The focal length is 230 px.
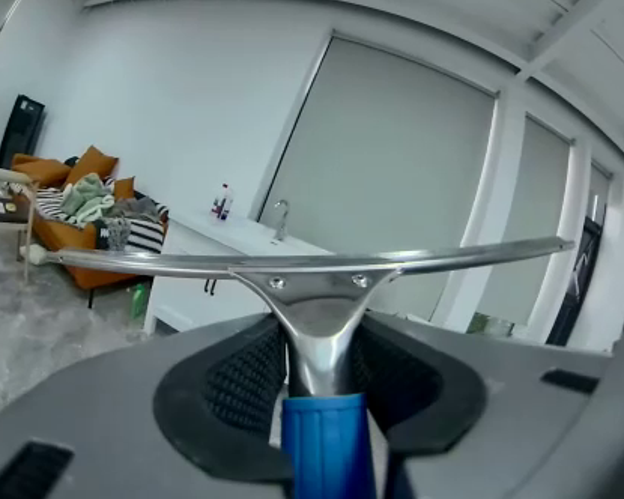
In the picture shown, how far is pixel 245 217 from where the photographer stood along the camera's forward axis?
1554mm

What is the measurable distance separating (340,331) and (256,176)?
156.4cm

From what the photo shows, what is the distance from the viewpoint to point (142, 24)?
4.551 ft

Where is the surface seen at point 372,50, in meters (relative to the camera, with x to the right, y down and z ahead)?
(0.521, -1.663, 1.420)

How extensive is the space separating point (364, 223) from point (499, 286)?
132.7cm

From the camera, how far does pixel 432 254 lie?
0.410ft

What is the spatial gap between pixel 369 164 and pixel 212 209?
45.81 inches

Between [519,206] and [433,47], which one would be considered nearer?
[433,47]

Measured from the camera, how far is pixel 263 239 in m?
1.294

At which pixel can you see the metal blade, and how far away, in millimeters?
[211, 263], 123 millimeters

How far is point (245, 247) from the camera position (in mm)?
1050

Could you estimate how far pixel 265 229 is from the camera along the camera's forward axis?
5.001ft

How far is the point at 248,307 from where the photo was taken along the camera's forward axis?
3.731 ft

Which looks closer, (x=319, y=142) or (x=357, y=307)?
(x=357, y=307)

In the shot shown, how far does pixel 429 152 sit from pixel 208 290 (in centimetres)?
178.1

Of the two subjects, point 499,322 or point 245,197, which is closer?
point 245,197

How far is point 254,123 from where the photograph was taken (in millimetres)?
1450

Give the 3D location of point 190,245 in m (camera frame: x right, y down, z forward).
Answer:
(-0.627, -0.002, 1.106)
